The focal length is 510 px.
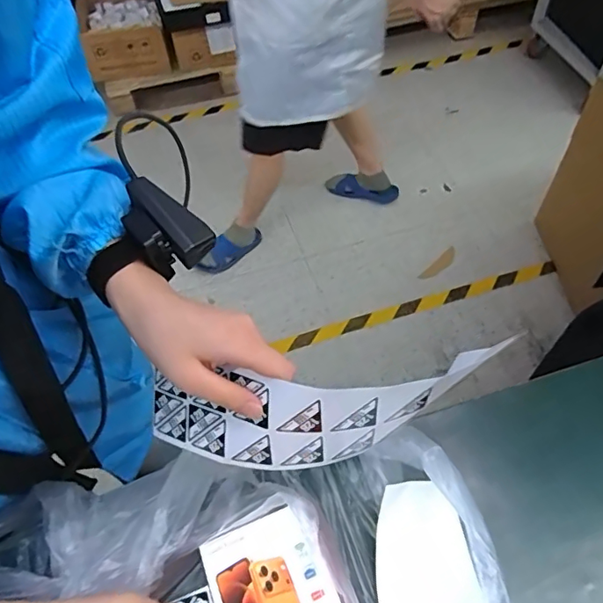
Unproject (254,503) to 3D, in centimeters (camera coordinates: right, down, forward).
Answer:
(-3.7, 16.0, 40.3)

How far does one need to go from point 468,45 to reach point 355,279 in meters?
1.44

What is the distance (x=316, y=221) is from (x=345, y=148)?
28.2cm

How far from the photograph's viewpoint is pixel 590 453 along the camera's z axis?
1.563 feet

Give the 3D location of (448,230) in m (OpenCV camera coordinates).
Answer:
(0.476, -0.229, 1.644)

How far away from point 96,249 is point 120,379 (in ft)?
0.74

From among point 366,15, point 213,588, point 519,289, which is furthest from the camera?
point 519,289

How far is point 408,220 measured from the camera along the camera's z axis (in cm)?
170.9

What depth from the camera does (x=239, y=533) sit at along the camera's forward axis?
0.42 m

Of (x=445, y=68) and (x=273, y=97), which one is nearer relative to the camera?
(x=273, y=97)

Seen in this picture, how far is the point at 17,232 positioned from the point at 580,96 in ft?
6.95

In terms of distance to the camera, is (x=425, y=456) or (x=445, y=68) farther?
(x=445, y=68)

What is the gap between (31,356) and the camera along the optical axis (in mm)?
413

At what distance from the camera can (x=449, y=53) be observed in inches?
90.12

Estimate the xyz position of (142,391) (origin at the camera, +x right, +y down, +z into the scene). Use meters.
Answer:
(-0.200, 0.113, 0.640)

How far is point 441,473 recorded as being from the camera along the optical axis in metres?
0.42

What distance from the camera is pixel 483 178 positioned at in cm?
182.1

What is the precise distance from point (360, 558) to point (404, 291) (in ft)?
3.77

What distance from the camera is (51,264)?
1.179 ft

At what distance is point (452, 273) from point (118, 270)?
1.33m

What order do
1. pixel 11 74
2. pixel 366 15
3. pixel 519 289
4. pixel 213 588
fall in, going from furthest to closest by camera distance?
pixel 519 289 → pixel 366 15 → pixel 213 588 → pixel 11 74

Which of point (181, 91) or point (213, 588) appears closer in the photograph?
point (213, 588)

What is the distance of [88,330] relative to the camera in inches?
19.27
